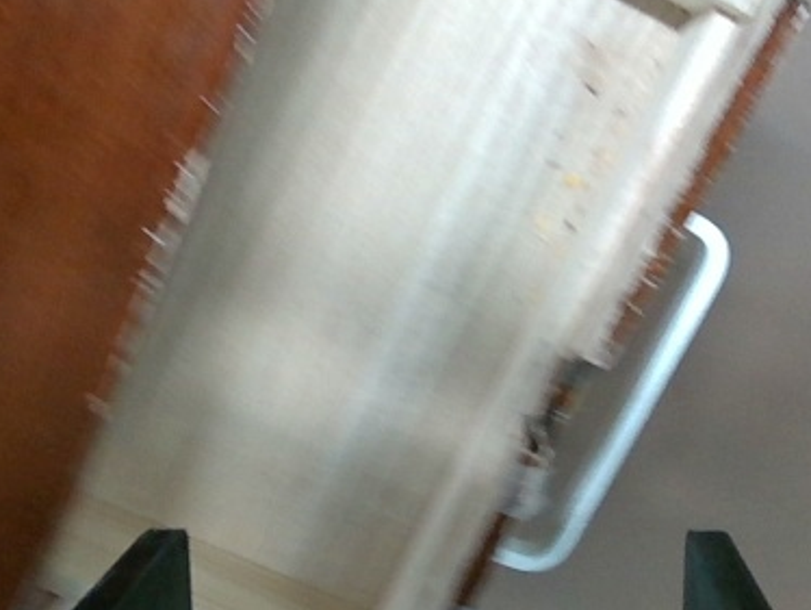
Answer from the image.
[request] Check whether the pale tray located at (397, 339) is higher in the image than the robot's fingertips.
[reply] yep
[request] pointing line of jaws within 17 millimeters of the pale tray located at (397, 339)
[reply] nope
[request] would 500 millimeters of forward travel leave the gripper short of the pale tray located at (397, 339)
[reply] nope
